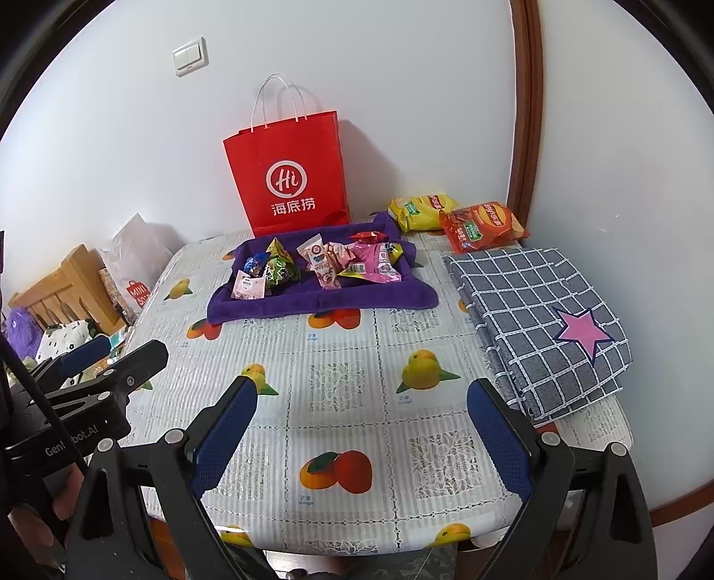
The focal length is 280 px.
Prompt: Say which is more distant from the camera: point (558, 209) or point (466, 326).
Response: point (558, 209)

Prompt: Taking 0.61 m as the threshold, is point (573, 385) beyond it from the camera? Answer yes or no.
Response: no

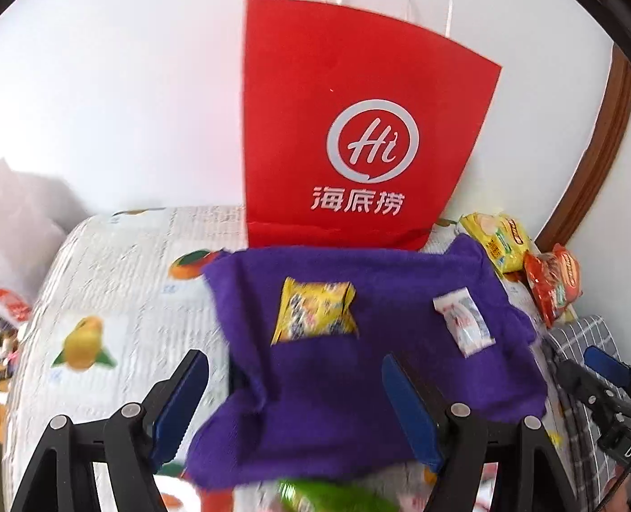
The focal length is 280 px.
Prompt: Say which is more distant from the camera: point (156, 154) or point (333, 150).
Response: point (156, 154)

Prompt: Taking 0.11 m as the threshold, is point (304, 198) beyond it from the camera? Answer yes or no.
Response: yes

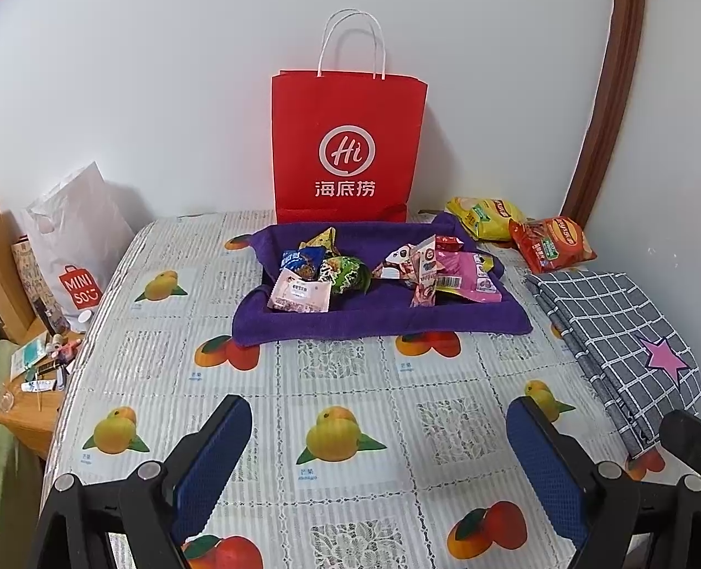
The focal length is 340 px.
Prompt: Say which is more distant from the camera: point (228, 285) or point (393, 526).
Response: point (228, 285)

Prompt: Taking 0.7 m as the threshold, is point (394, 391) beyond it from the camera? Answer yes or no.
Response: no

